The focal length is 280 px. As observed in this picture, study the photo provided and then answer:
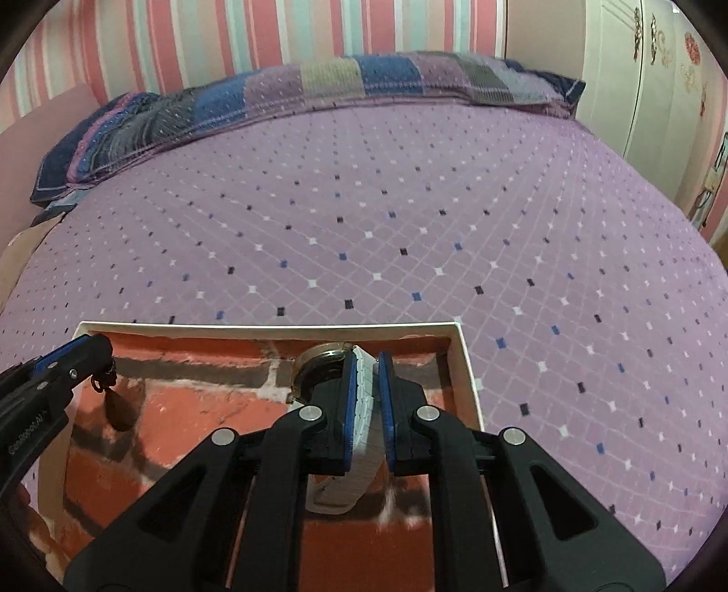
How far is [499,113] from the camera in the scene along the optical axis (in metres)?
0.621

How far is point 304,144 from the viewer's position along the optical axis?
0.456m

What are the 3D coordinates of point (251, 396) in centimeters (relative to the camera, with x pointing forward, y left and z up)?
(16.6, 7.4, -7.0)

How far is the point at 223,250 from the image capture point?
0.264 meters

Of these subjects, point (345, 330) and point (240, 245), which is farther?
point (240, 245)

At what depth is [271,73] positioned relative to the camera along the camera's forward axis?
0.610m

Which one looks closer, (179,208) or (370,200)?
(370,200)

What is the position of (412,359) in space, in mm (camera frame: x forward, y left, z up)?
(181, -32, -46)

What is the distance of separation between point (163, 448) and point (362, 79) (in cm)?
85.0

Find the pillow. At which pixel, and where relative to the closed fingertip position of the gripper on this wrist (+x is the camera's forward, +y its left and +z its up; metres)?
(318,86), offset (0.482, 0.123, 0.587)

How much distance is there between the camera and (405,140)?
44.0 cm

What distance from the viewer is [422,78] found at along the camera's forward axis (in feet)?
2.054

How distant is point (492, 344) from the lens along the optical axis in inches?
7.29

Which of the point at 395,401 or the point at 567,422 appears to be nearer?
the point at 395,401

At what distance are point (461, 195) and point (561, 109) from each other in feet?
2.886

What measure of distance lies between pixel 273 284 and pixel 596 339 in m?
0.282

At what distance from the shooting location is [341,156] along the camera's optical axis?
401 mm

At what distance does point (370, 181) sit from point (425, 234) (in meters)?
0.122
